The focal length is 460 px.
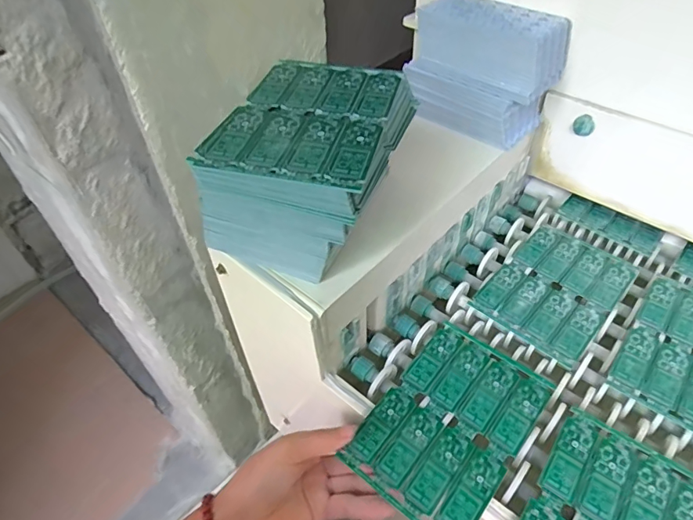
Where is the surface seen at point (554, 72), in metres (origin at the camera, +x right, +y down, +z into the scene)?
(0.230, -0.208, 0.509)

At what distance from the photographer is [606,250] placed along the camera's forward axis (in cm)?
58.3

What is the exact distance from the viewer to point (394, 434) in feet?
1.33

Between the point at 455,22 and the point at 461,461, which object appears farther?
the point at 455,22

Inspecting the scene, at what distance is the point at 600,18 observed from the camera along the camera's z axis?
49.7 centimetres

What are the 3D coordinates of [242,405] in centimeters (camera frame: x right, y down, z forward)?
(-26.5, 37.1, 118.8)

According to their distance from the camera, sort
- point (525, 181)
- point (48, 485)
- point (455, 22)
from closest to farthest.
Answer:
point (455, 22) → point (525, 181) → point (48, 485)

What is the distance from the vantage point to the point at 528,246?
0.56m

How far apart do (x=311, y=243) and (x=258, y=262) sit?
0.08m

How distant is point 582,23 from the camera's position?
504 mm

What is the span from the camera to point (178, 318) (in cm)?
87.2

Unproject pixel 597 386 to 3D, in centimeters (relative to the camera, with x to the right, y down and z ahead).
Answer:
(24.5, 12.4, 44.8)

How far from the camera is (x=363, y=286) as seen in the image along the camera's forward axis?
42.1cm

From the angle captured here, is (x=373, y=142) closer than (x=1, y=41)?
Yes

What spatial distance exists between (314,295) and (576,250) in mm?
343

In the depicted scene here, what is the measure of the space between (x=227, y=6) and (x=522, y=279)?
51.3 centimetres

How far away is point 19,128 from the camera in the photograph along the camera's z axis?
1.956ft

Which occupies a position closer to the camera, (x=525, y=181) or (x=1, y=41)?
(x=1, y=41)

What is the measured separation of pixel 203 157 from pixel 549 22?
393mm

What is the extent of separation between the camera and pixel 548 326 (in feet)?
1.56

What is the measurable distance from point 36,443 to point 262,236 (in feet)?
5.65

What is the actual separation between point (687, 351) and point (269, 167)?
0.44 m

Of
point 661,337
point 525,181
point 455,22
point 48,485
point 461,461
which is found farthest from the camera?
point 48,485
